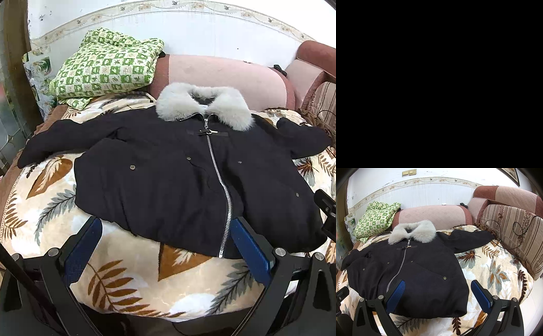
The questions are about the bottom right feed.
**Question:** Give an estimate of the distance between pixel (482,273) and the pink sofa backrest @ (434,215).
A) 0.40 meters
B) 0.60 meters
**Answer:** B

**Question:** Compare the depth of the pink sofa backrest @ (434,215) and pixel (377,276). Which is farther?
A) pixel (377,276)
B) the pink sofa backrest @ (434,215)
**Answer:** B

**Question:** What distance is pixel (496,299) from the camera at?
A) 0.09 meters
B) 0.04 meters
C) 0.06 meters
D) 0.02 meters
**Answer:** C

**Question:** Not the pixel distance, the real one: how far is pixel (396,238) from pixel (377,276)?
A) 0.31 meters
B) 0.48 meters
**Answer:** A

**Question:** Next, the distance between pixel (419,215) and pixel (505,239).
A) 3.08 meters
B) 1.50 meters
C) 6.34 meters
D) 0.73 meters
**Answer:** D

